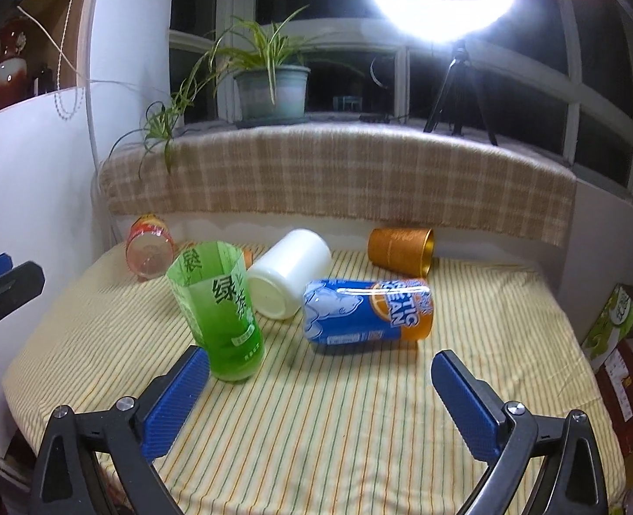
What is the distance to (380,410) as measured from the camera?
0.20m

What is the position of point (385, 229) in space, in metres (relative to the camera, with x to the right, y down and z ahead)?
(0.100, -0.041, 0.379)

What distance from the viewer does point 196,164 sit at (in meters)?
0.40

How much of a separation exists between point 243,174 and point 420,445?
418mm

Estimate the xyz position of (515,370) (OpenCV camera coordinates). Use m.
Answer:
(0.216, 0.119, 0.211)

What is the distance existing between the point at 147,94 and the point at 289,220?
57.9 centimetres

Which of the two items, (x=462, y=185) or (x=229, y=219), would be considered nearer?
(x=462, y=185)

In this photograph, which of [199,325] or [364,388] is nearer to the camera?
[199,325]

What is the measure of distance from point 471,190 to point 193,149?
442mm

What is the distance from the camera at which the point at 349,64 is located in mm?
894

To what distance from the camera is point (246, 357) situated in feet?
0.72

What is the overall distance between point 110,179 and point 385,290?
588 mm

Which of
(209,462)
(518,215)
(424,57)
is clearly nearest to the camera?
(209,462)

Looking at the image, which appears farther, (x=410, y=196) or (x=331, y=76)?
(x=331, y=76)

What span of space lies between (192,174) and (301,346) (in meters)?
0.34

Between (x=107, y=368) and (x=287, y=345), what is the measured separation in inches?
8.82

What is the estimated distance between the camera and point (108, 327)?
0.913ft

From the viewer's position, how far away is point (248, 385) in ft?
0.75

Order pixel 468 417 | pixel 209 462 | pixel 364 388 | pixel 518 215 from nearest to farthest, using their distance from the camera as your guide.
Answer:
pixel 468 417
pixel 209 462
pixel 364 388
pixel 518 215

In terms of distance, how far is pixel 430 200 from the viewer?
364mm

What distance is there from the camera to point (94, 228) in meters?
0.46

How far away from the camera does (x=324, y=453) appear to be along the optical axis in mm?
170

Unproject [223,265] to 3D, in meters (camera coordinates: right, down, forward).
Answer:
(-0.082, 0.006, 0.227)
